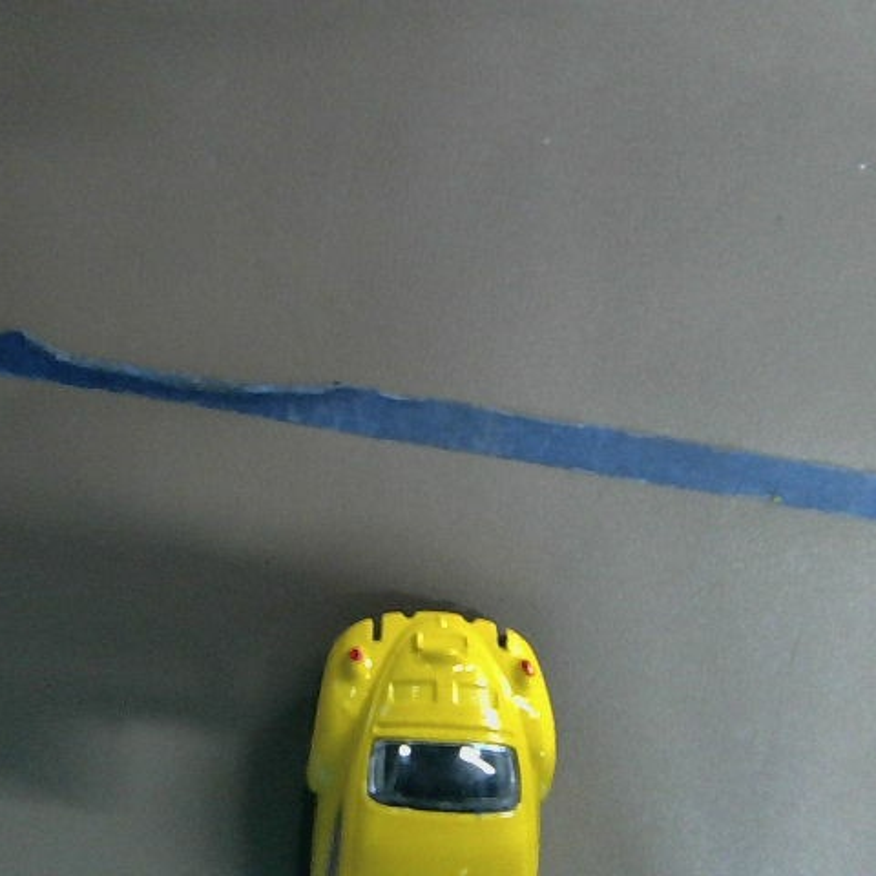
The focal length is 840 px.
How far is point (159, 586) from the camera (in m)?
0.173
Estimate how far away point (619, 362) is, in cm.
17.2
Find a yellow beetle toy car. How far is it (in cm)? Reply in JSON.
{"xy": [429, 767], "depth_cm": 14.3}
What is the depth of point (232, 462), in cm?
17.1
